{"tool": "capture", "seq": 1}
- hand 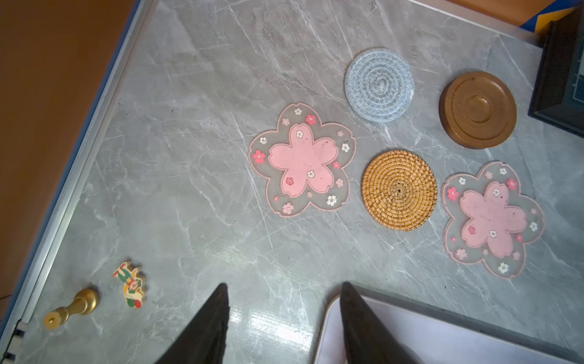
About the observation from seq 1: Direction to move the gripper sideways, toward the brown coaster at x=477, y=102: right.
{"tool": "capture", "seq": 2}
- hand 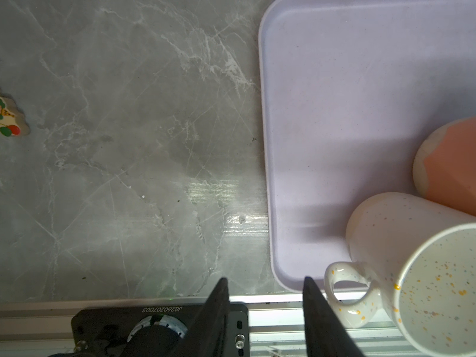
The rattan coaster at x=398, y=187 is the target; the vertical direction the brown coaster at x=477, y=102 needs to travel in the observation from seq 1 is down.
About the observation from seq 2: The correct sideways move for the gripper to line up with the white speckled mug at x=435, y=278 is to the right.
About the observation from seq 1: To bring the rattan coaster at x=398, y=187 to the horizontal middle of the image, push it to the left.
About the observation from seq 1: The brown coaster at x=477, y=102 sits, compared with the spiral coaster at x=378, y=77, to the right in the photo.
